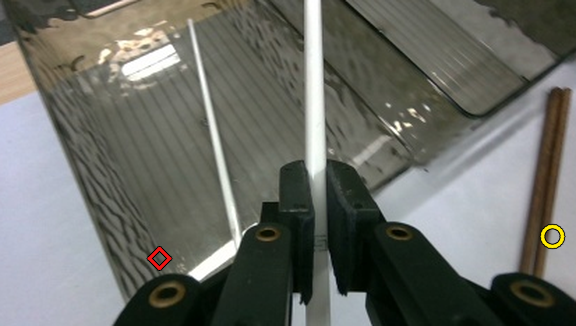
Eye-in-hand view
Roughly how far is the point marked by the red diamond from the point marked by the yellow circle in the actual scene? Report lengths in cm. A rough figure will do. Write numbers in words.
Twenty-eight centimetres.
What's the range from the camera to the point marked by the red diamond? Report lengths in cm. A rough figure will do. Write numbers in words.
Twenty centimetres.
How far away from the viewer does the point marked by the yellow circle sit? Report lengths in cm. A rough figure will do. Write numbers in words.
Twenty-two centimetres.
